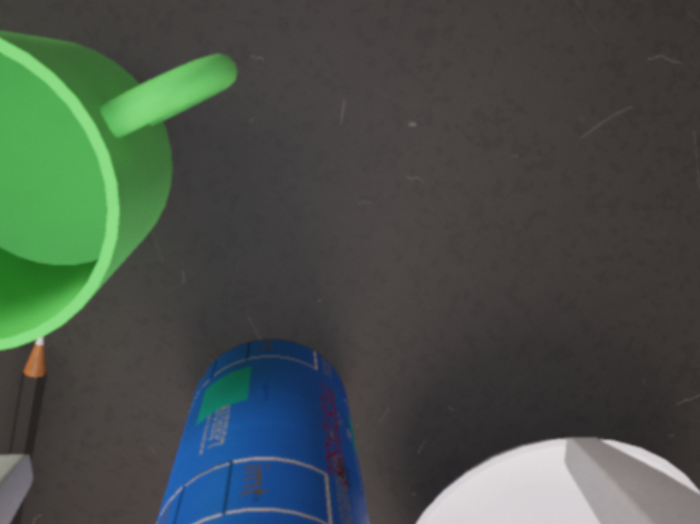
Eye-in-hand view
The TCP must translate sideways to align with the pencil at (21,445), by 11.6 cm to the left.
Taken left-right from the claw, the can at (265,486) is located 1.0 cm to the left.
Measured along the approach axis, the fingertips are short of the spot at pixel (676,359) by 13.9 cm.
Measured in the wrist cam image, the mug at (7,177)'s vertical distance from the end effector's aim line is 3.5 cm up.
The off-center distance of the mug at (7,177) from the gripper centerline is 10.9 cm to the left.
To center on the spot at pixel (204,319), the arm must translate left.
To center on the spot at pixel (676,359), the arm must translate right.
